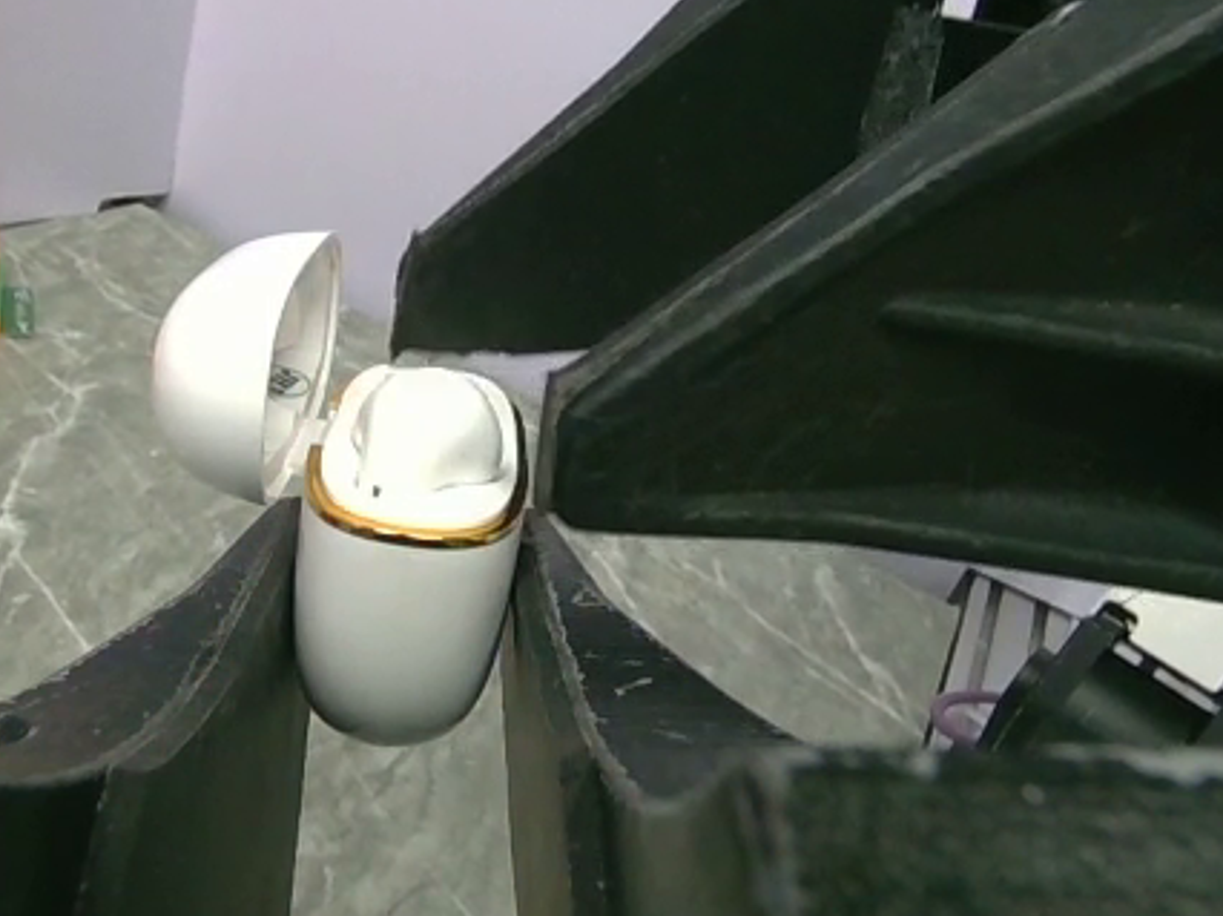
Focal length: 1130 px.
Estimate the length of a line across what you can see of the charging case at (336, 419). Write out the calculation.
Actual span ≈ 5.7 cm
Opposite edges: (241, 248), (484, 685)
Span in pixels = sqrt((484 - 241)^2 + (685 - 248)^2) = 500 px
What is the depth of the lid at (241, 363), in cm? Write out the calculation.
Actual span ≈ 3.0 cm
Opposite edges: (220, 490), (262, 240)
Span in pixels = sqrt((262 - 220)^2 + (490 - 240)^2) = 254 px
Distance = focal length * actual span / span in pixels = 1130 * 3.0 / 254 = 13.3 cm
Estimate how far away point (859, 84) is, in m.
0.150
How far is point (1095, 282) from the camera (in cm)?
10.5
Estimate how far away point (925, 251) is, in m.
0.100
